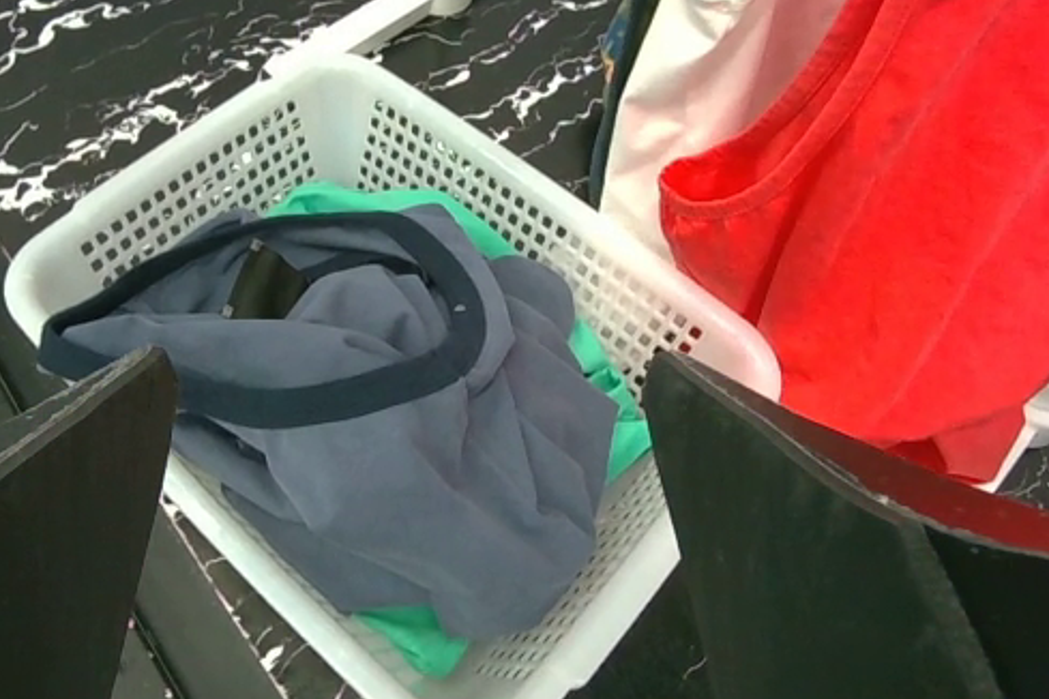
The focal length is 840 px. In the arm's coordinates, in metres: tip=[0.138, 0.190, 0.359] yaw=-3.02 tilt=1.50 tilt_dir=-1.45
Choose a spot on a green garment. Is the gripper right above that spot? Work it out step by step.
Green garment: pixel (415, 631)
Spot straight below the gripper: (392, 666)
Error right in the image ≈ 0.010 m
Error up in the image ≈ 0.019 m
Image right, in the arm's axes = (cos(yaw), sin(yaw)) = (cos(-3.02), sin(-3.02)) = (-0.993, -0.121)
Image up, in the arm's axes = (-sin(yaw), cos(yaw)) = (0.121, -0.993)
Move = error right × image right + error up × image up = 0.010 × (-0.993, -0.121) + 0.019 × (0.121, -0.993) = (-0.008, -0.020) m
New position = tip + move = (0.138, 0.190) + (-0.008, -0.020) = (0.130, 0.170) m
Distance to move = √((-0.008)² + (-0.020)²) = 0.022 m
Lined up (within 0.02 m)? 0.022 ≥ 0.02, so no
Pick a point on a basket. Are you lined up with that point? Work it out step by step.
Basket: pixel (340, 121)
Spot straight below the gripper: (392, 666)
Error right in the image ≈ -0.038 m
Error up in the image ≈ 0.332 m
Image right, in the arm's axes = (cos(yaw), sin(yaw)) = (cos(-3.02), sin(-3.02)) = (-0.993, -0.121)
Image up, in the arm's axes = (-sin(yaw), cos(yaw)) = (0.121, -0.993)
Move = error right × image right + error up × image up = -0.038 × (-0.993, -0.121) + 0.332 × (0.121, -0.993) = (0.078, -0.325) m
New position = tip + move = (0.138, 0.190) + (0.078, -0.325) = (0.216, -0.135) m
Distance to move = √(0.078² + (-0.325)²) = 0.334 m
Lined up (within 0.02 m)? 0.334 ≥ 0.02, so no
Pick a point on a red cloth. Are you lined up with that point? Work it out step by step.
Red cloth: pixel (891, 224)
Spot straight below the gripper: (392, 666)
Error right in the image ≈ 0.212 m
Error up in the image ≈ 0.151 m
Image right, in the arm's axes = (cos(yaw), sin(yaw)) = (cos(-3.02), sin(-3.02)) = (-0.993, -0.121)
Image up, in the arm's axes = (-sin(yaw), cos(yaw)) = (0.121, -0.993)
Move = error right × image right + error up × image up = 0.212 × (-0.993, -0.121) + 0.151 × (0.121, -0.993) = (-0.192, -0.176) m
New position = tip + move = (0.138, 0.190) + (-0.192, -0.176) = (-0.054, 0.014) m
Distance to move = √((-0.192)² + (-0.176)²) = 0.260 m
Lined up (within 0.02 m)? 0.260 ≥ 0.02, so no
